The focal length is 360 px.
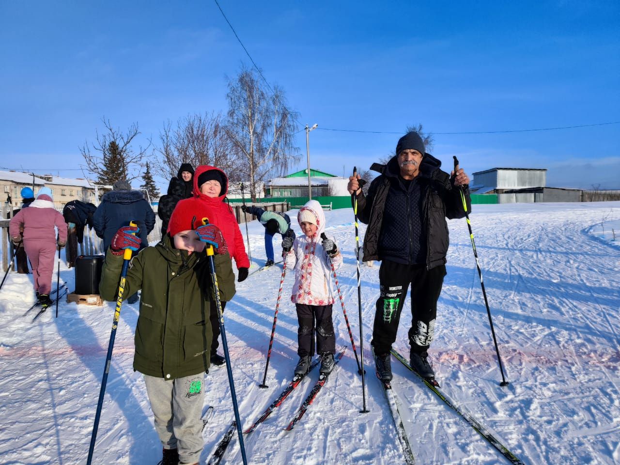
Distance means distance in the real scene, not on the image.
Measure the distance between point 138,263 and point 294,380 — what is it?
186cm

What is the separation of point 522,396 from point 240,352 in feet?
9.31

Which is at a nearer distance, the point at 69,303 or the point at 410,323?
the point at 410,323

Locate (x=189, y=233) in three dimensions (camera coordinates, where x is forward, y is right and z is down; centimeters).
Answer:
(236, -79, 1)

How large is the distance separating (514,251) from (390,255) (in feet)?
27.4

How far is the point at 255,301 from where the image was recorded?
6223mm

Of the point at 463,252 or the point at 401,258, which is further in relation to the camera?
the point at 463,252

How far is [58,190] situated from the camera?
44.6 metres

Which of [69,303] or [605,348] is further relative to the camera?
[69,303]

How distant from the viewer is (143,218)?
573 cm

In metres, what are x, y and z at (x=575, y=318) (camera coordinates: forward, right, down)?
(4.78, 3.52, 1.15)

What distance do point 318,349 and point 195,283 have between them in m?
1.79

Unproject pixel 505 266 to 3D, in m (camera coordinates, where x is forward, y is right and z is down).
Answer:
(8.21, 4.46, 0.78)

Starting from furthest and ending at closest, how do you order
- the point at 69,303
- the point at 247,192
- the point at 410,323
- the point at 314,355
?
the point at 247,192 > the point at 69,303 > the point at 410,323 > the point at 314,355

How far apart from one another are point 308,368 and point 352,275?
4.44 meters

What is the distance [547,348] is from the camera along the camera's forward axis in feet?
12.9

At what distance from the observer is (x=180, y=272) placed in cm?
228

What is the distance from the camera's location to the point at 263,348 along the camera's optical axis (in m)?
4.29

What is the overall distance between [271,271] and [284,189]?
4657 cm

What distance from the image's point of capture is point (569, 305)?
17.5ft

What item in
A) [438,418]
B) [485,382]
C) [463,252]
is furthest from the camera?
[463,252]

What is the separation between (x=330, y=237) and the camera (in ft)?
12.0

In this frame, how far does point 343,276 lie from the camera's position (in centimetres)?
782
